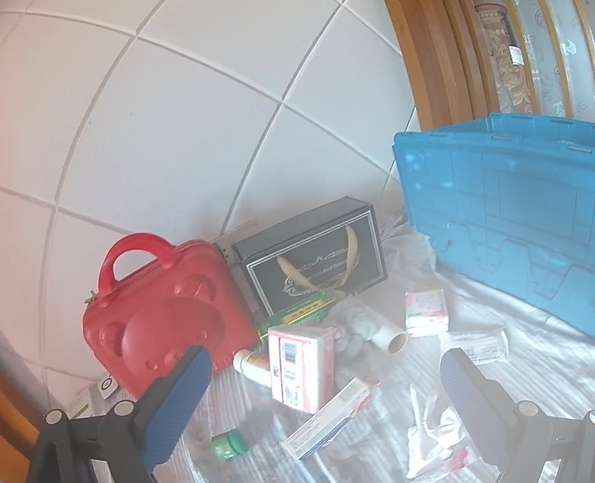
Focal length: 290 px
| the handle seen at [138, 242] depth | 0.402 m |
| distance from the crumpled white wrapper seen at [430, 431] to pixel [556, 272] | 0.271 m |
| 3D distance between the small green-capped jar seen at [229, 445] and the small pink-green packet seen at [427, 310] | 0.368 m |
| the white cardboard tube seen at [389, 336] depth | 0.404 m |
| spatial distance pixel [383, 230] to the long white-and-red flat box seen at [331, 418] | 0.586 m |
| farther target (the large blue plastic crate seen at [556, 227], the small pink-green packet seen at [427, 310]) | the small pink-green packet |
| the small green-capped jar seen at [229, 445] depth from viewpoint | 0.308 m |
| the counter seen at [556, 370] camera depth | 0.247 m |
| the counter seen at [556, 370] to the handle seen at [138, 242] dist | 0.666 m |
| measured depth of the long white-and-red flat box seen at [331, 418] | 0.293 m |
